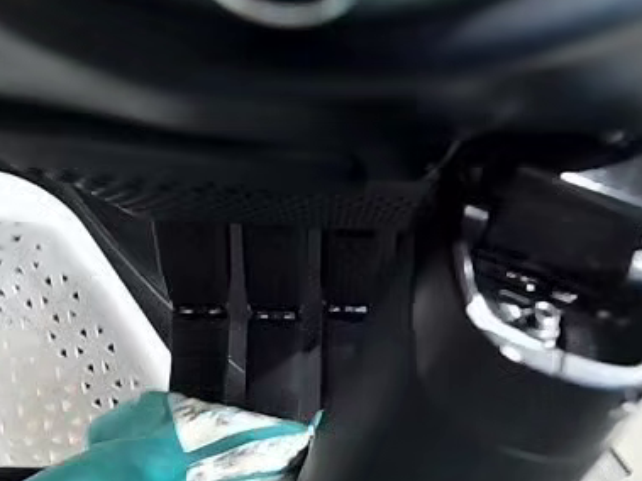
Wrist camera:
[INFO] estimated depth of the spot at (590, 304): 7.3 centimeters.
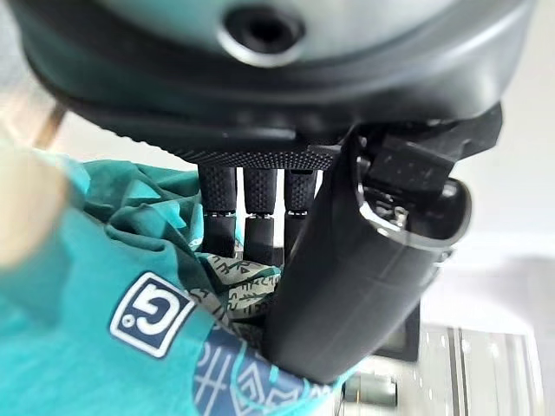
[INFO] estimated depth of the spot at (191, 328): 9.1 centimeters.
